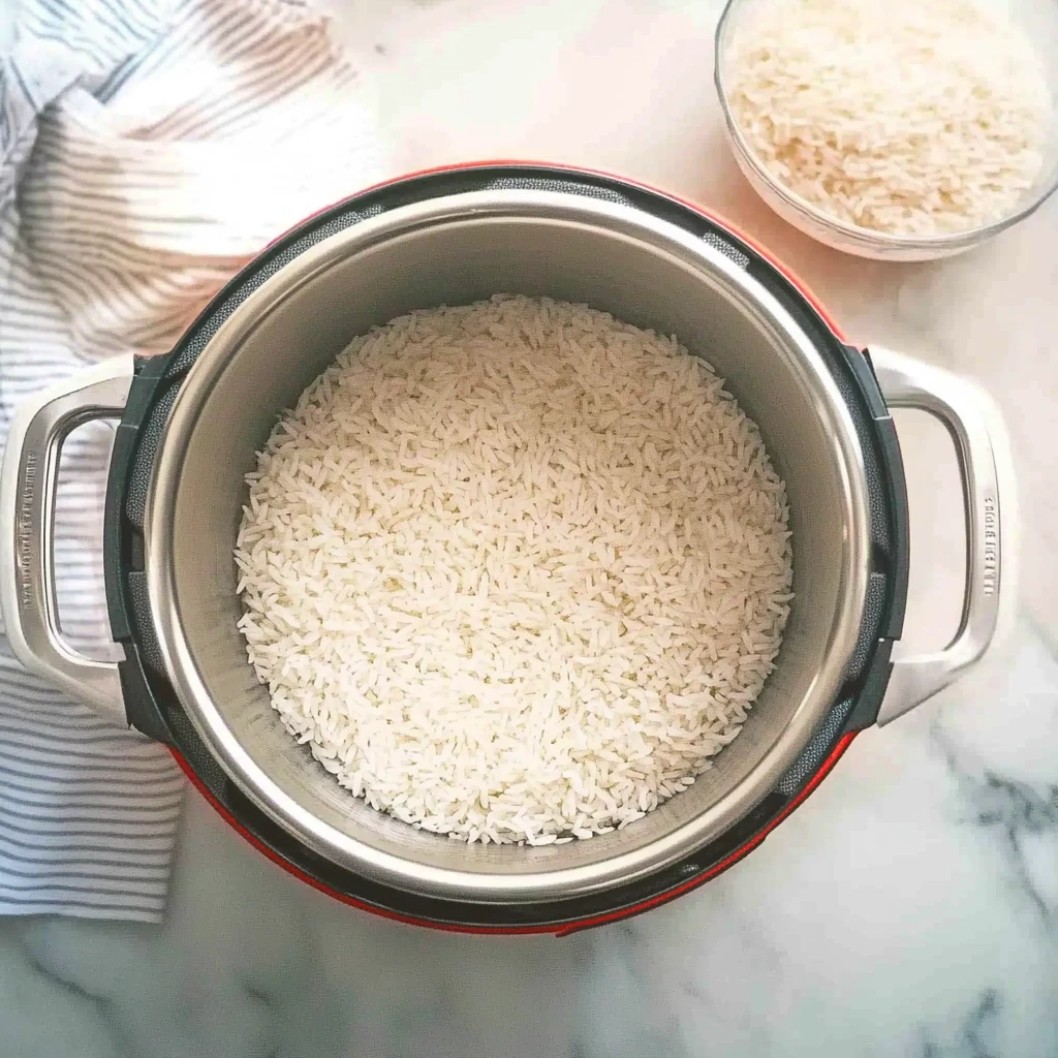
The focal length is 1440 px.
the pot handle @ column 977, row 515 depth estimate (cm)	46.9
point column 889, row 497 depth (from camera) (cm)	46.9
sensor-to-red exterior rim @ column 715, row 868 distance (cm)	47.3
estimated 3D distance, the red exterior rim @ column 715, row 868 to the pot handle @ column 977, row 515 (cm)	14.4
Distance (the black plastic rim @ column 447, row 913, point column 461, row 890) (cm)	2.3
